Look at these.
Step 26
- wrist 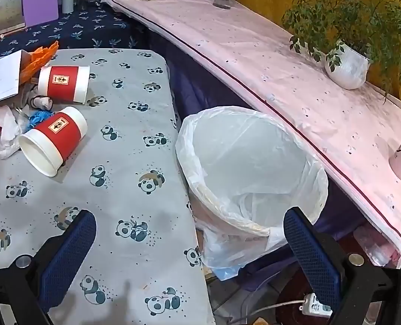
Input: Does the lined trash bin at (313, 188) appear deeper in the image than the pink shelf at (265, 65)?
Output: Nope.
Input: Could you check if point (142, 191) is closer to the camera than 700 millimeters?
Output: Yep.
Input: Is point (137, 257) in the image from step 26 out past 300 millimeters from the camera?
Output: Nope.
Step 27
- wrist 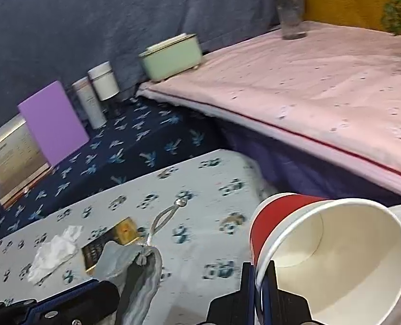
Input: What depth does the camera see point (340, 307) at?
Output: 129 millimeters.
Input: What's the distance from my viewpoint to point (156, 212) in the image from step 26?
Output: 269 millimeters.
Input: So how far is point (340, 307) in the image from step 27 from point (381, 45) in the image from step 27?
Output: 837 millimeters.
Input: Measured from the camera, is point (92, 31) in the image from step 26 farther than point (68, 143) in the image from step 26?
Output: Yep.
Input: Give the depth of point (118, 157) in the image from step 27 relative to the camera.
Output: 770 millimeters.
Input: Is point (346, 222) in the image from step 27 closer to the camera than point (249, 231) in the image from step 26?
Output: Yep.
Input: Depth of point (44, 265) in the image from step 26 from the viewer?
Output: 62 millimeters.
